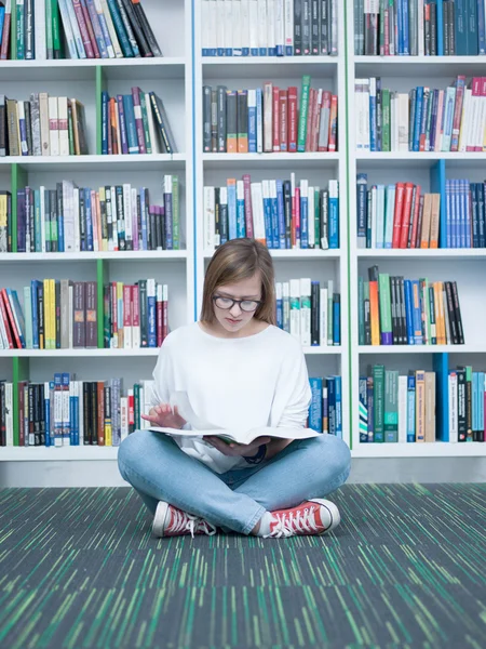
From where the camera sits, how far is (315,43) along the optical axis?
3.11m

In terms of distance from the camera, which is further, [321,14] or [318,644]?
[321,14]

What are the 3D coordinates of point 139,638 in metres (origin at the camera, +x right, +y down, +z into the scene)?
(-0.15, 0.47, 1.18)

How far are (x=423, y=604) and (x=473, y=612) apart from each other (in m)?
0.09

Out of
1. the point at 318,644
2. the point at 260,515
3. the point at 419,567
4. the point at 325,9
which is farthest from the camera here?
the point at 325,9

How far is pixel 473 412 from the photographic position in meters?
3.10

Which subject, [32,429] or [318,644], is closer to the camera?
[318,644]

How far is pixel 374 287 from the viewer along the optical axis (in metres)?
3.12

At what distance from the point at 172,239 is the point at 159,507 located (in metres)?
1.43

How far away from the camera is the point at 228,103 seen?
10.2 ft

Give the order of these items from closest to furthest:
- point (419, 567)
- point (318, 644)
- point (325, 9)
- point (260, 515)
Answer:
point (318, 644) → point (419, 567) → point (260, 515) → point (325, 9)

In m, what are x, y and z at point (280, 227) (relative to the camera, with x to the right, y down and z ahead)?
(0.15, -0.38, 3.11)

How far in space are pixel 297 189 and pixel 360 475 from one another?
1148 mm

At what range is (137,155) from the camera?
310cm

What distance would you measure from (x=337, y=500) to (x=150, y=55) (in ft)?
6.05

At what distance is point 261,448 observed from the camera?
2059mm

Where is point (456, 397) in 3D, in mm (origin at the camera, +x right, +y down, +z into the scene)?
(832, 284, 3094)

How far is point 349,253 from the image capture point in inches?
122

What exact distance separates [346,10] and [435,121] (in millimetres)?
555

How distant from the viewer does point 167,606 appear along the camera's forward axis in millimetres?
1348

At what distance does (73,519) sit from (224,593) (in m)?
0.90

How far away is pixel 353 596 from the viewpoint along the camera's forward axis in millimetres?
1397

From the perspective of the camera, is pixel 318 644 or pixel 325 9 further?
pixel 325 9
